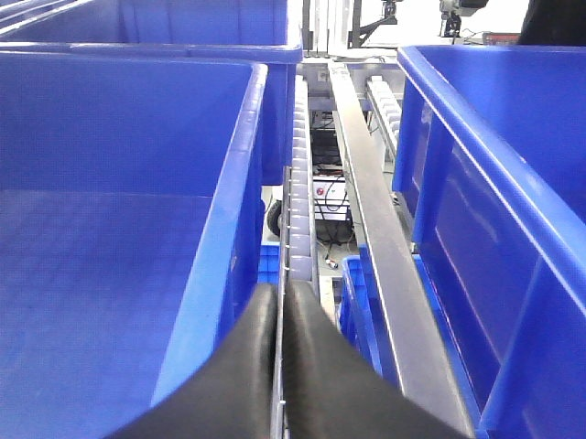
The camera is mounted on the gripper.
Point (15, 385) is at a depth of 31.0 centimetres.
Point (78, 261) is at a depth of 42.8 centimetres.
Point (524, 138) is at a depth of 51.5 centimetres.
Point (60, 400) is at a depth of 30.2 centimetres.
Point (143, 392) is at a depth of 30.8 centimetres.
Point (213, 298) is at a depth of 17.0 centimetres.
